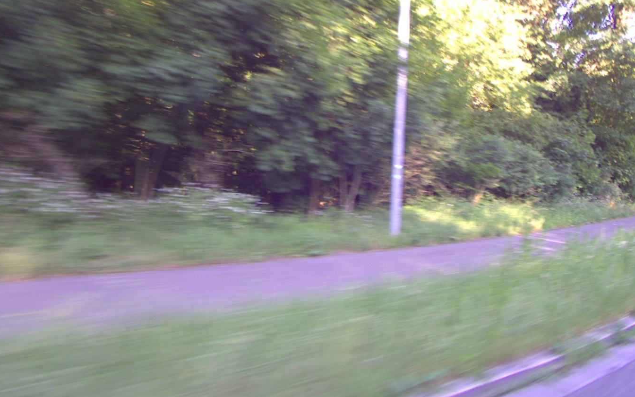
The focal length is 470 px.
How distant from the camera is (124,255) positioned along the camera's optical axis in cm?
678

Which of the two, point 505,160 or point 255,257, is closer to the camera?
point 255,257

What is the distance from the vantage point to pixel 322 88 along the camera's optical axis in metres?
8.33

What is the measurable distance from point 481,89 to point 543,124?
14.7 feet

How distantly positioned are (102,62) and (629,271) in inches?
317

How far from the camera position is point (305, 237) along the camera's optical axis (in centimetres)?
830

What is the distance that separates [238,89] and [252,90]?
1318 millimetres

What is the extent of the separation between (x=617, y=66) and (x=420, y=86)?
773 inches

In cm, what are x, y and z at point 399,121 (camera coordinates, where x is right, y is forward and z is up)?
(172, 981, 157)

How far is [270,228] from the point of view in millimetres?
9284

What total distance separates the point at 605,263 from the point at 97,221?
808cm

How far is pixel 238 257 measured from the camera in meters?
7.52

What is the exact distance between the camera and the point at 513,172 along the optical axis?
15.7m

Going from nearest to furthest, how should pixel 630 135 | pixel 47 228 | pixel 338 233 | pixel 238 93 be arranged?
pixel 47 228
pixel 338 233
pixel 238 93
pixel 630 135

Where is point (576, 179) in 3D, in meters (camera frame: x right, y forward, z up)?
(11.33, 20.37, 0.81)

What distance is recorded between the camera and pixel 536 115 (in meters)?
18.6

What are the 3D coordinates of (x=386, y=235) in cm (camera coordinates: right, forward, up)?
(140, 950, -72)

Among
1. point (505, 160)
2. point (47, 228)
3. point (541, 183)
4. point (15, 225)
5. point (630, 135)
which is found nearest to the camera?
point (15, 225)

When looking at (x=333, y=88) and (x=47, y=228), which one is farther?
(x=333, y=88)

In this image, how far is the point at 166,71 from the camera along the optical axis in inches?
299

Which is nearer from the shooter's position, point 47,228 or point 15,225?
point 15,225

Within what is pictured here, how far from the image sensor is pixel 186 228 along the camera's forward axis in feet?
26.2

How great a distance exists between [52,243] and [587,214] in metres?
18.1
